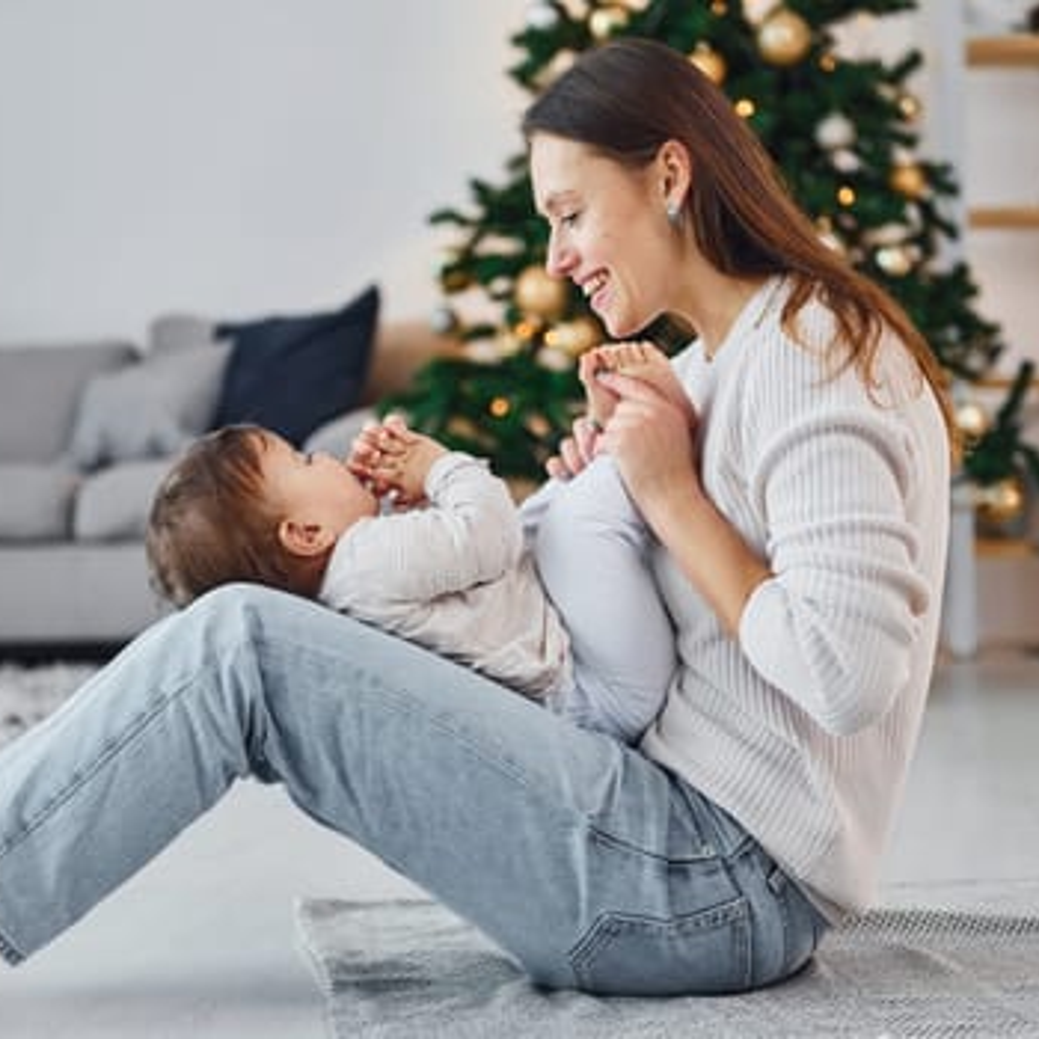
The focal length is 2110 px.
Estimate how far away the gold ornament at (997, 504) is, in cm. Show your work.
Edge pixels: (1003, 480), (1002, 537)
True size ~ 13.4 cm
Size in the image = sqrt((1003 - 1002)**2 + (537 - 480)**2) = 57 px
Depth = focal length * true size / size in the image = 2110 * 13.4 / 57 = 496.0 cm
